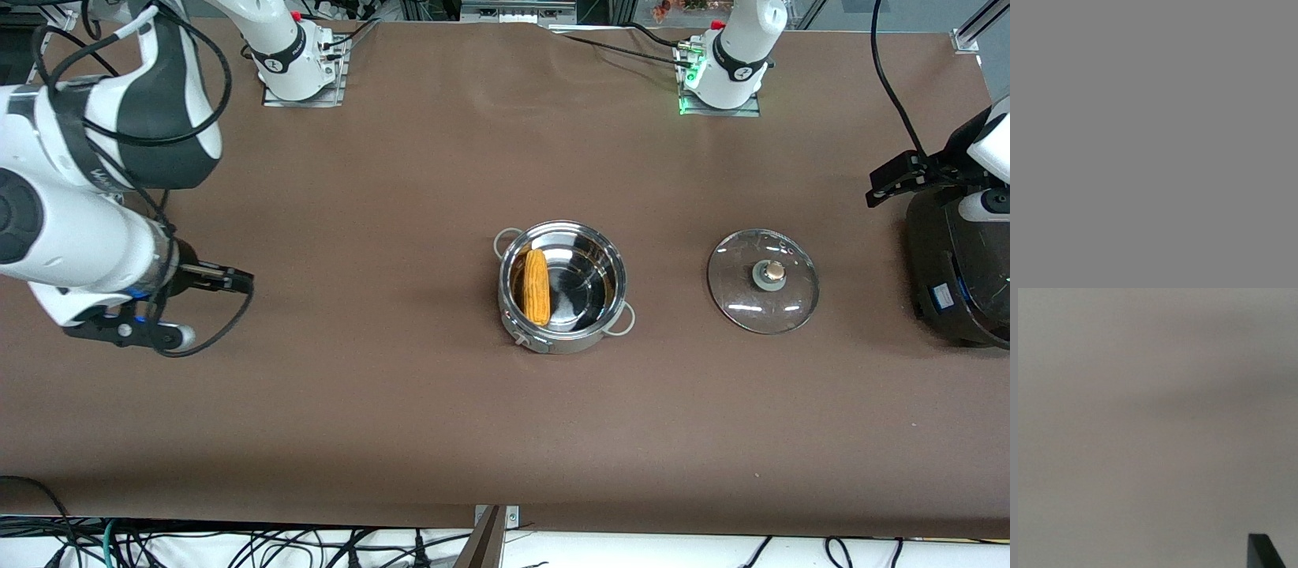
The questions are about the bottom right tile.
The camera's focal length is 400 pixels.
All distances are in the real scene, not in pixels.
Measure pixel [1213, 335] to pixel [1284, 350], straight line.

~9.8 centimetres

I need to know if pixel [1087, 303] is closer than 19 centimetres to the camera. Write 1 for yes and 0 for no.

0

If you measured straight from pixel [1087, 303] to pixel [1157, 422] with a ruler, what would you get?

~17.2 centimetres

